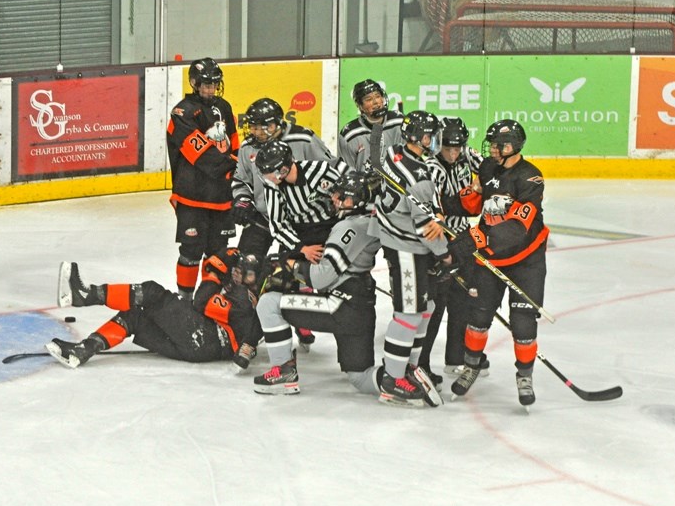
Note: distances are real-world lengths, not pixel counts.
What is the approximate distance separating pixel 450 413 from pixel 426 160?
1118 millimetres

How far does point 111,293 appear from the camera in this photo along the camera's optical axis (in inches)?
481

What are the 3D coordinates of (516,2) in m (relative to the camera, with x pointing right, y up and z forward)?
(1.64, 2.30, 24.54)

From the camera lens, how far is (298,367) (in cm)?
1263

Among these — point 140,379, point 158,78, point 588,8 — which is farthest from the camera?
point 588,8

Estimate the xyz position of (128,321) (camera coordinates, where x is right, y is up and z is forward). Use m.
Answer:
(-0.96, -0.31, 12.27)

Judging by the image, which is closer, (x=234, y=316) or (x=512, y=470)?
(x=512, y=470)

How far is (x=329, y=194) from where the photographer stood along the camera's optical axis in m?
11.3

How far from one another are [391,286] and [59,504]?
252 cm

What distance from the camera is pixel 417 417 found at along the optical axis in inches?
442

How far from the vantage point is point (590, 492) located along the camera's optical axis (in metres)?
9.75

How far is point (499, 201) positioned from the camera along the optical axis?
1116 cm

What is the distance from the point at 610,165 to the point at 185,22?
4.09 m

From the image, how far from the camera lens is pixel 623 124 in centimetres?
2319

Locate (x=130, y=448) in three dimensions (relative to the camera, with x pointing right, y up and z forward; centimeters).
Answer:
(-79, -75, 1025)

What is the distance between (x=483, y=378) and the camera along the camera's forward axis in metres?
12.5

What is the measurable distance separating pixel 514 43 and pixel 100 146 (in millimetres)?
4738

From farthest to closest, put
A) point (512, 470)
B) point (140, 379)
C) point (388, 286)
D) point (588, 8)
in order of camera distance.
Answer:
point (588, 8) > point (388, 286) > point (140, 379) > point (512, 470)

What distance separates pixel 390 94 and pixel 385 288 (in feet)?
22.3

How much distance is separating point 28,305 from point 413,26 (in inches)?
381

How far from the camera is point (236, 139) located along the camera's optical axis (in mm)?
14010

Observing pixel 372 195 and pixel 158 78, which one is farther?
pixel 158 78

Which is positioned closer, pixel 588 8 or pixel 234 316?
pixel 234 316
